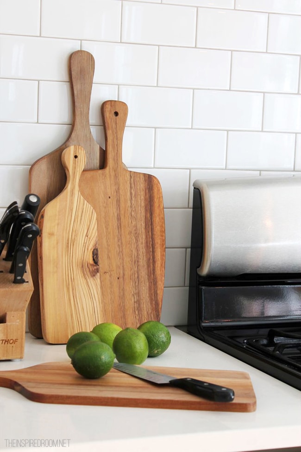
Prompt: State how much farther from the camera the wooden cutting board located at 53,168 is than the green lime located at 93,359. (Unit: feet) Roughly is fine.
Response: Roughly 1 foot farther from the camera.

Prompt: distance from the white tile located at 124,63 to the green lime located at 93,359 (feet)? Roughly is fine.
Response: roughly 2 feet

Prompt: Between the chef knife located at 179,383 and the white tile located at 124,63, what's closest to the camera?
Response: It's the chef knife.

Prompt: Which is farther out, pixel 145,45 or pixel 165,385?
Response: It would be pixel 145,45.

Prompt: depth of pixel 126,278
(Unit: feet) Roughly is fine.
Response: Looks like 5 feet.

